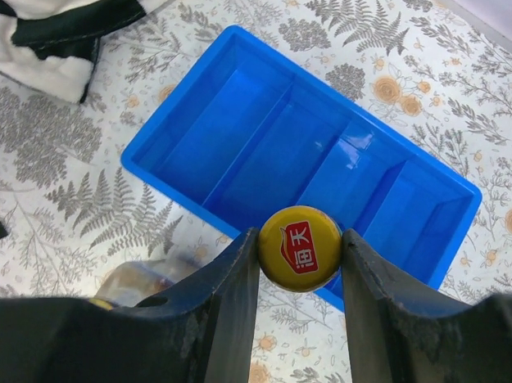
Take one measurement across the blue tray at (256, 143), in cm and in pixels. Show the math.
Physical span ≈ 34.7 cm
Edge pixels: (173, 91), (445, 273)
Span in pixels = √((445 − 173)² + (273 − 91)²) = 327 px
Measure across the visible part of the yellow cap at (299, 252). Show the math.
Physical span ≈ 3.2 cm
Edge pixels: (299, 205), (299, 291)
Span in pixels = 291 − 205 = 86 px
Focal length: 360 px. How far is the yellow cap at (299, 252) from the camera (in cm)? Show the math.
Depth = focal length × physical span / span in pixels = 360 × 3.2 / 86 = 13.4 cm
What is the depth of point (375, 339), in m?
0.07
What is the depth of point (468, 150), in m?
0.50
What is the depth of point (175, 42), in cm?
46.7
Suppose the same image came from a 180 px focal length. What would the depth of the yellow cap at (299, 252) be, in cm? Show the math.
Depth = focal length × physical span / span in pixels = 180 × 3.2 / 86 = 6.7 cm
